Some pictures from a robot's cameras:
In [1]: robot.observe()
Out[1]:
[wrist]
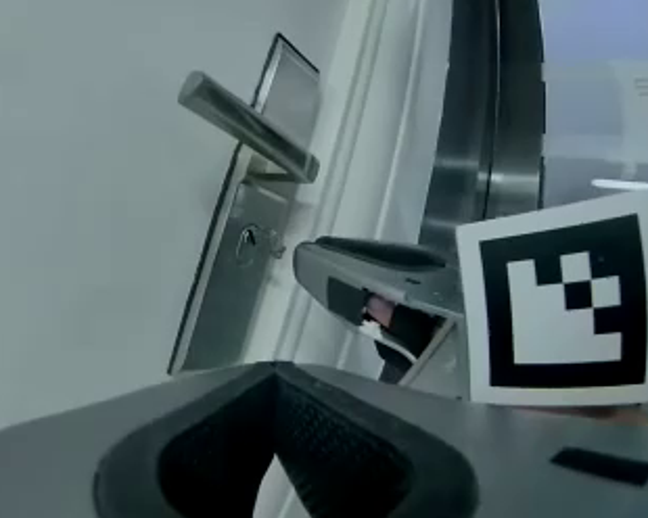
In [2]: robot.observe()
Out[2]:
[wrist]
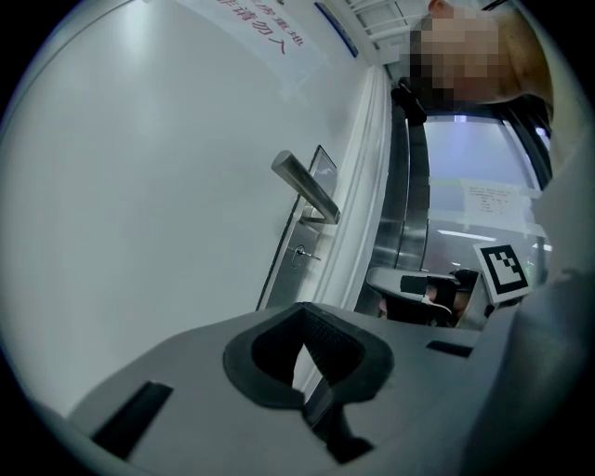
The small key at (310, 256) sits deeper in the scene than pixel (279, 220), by 41 millimetres.
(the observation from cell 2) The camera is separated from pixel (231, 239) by 156 millimetres.
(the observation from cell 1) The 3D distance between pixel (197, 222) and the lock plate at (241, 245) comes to 44 millimetres.
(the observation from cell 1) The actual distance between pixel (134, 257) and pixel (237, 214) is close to 92 millimetres.
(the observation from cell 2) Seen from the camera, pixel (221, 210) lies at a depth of 144 millimetres.
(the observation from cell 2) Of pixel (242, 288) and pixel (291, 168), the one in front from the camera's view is pixel (291, 168).
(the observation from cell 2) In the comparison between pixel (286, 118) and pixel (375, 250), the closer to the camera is pixel (286, 118).
